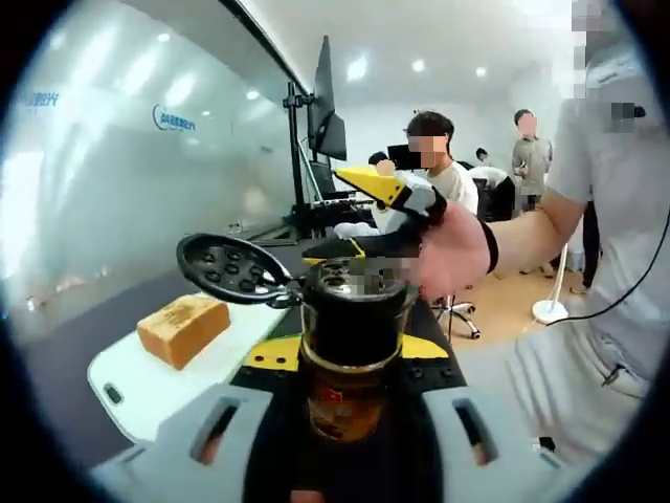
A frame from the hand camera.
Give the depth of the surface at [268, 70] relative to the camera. 1315 millimetres
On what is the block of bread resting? The bread is resting on a pale cutting board.
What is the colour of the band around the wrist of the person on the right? Black.
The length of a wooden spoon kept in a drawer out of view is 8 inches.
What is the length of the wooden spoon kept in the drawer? 8 inches.
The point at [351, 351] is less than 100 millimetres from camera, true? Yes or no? yes
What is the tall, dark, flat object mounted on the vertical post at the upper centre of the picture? It appears to be a monitor or display screen seen from an angle.
